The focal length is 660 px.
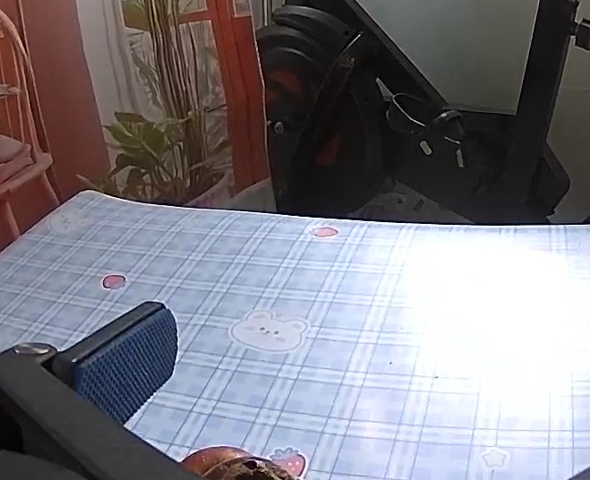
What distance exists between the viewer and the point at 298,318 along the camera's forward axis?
1.905 ft

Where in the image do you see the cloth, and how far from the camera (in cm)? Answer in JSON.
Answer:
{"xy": [391, 288], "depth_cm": 59.8}

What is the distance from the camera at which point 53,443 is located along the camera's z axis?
0.243 feet

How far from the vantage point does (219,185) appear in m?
1.42

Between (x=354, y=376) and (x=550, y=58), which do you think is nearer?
(x=354, y=376)

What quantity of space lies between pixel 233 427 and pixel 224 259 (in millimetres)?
242

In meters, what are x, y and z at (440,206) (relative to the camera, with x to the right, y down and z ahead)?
(0.303, -0.068, 1.373)

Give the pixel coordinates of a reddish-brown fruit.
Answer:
(239, 467)

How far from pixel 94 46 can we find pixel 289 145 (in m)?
0.56

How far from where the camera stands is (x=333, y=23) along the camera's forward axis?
1.33 meters

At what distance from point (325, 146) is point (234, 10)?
37.4cm

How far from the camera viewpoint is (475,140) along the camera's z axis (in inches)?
47.42

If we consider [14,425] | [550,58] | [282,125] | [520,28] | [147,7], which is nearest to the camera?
[14,425]

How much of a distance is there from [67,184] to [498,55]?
985mm

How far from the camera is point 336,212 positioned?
157.0cm

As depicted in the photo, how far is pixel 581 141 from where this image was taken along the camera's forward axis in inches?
56.03

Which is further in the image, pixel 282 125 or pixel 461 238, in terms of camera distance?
pixel 282 125

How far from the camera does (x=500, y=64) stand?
1.46 m

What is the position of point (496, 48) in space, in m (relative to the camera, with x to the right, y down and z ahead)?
(0.462, -0.438, 1.449)
